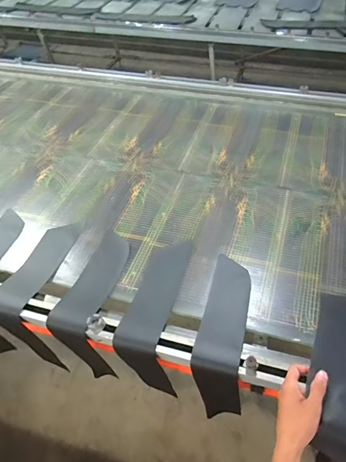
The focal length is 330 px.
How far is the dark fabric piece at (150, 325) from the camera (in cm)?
97.6
